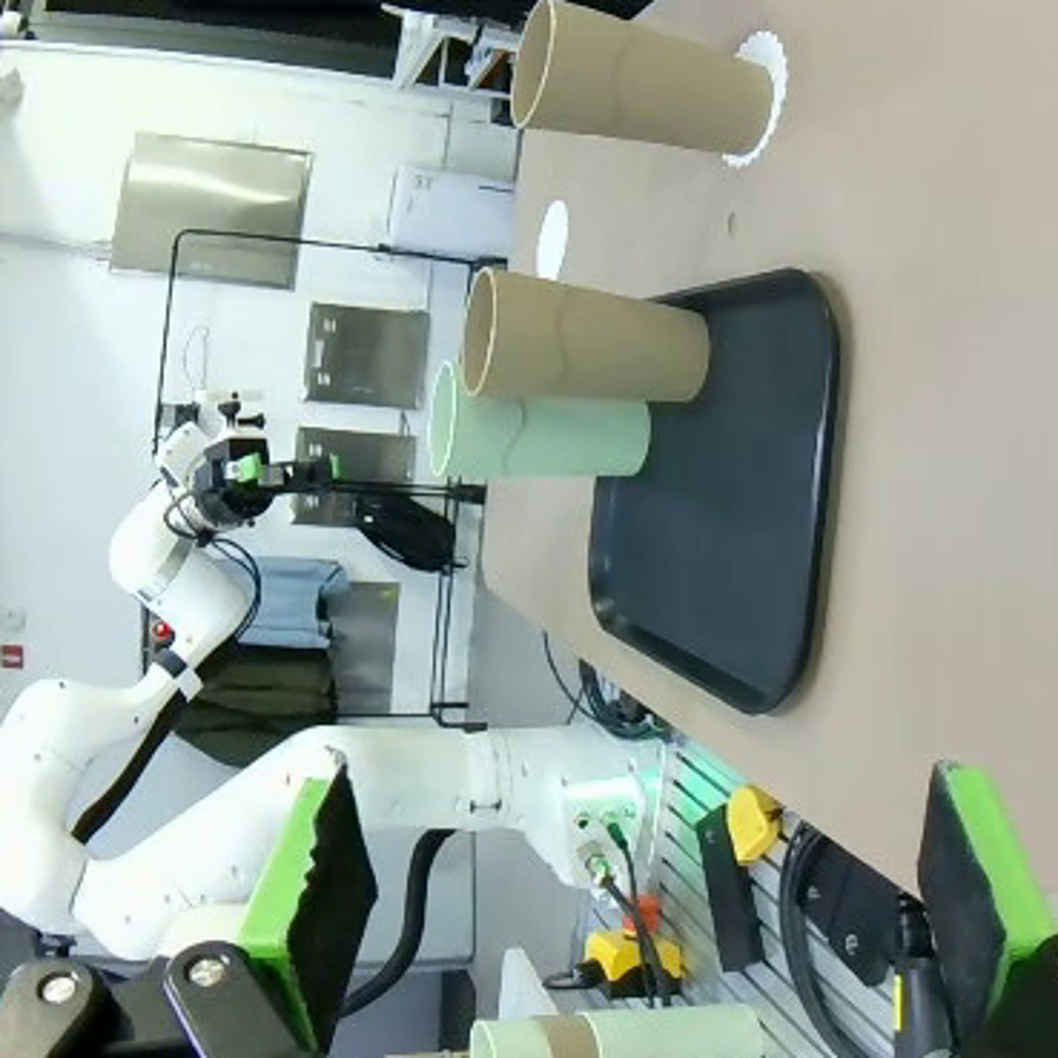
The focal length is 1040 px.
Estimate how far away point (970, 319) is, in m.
0.46
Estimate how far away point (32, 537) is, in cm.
387.5
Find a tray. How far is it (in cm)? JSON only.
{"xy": [709, 543], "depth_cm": 69.6}
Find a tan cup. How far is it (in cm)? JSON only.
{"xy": [594, 75], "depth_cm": 59.4}
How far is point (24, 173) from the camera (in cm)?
376.6
